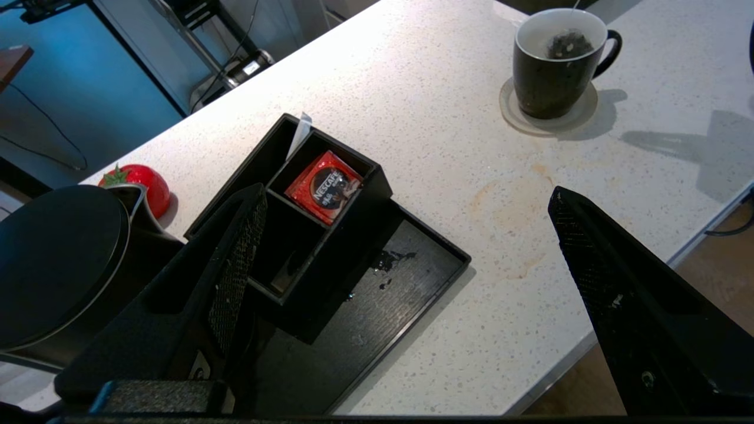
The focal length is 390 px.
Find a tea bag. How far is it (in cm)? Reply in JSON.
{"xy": [567, 42], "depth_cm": 40.2}
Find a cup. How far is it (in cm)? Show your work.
Position in the image: (551, 83)
Edge pixels: (513, 47), (593, 77)
Size in the image = √((593 − 513)² + (77 − 47)²) = 85 px
Real size ≈ 9.0 cm
Depth = focal length × real size ÷ size in the image = 390 × 9.0 ÷ 85 = 41.3 cm
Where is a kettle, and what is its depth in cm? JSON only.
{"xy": [53, 265], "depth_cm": 25.1}
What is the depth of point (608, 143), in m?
0.429
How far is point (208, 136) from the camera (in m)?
0.568
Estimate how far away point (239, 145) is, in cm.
54.7
